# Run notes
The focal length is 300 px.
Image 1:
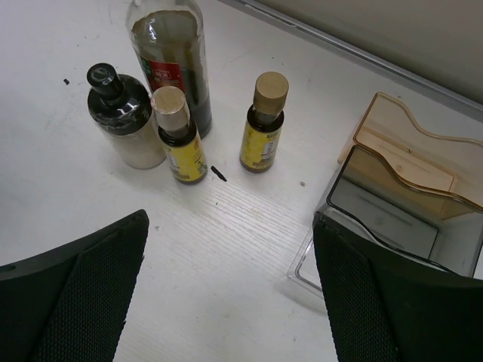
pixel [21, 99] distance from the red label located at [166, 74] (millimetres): 276
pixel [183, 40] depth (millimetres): 243
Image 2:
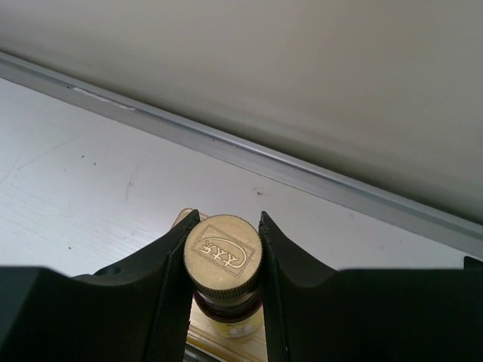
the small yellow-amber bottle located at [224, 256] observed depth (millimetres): 101
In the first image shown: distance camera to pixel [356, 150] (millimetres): 334
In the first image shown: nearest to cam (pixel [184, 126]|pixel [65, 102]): pixel [184, 126]
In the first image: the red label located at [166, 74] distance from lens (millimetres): 261
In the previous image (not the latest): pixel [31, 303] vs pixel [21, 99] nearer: pixel [31, 303]
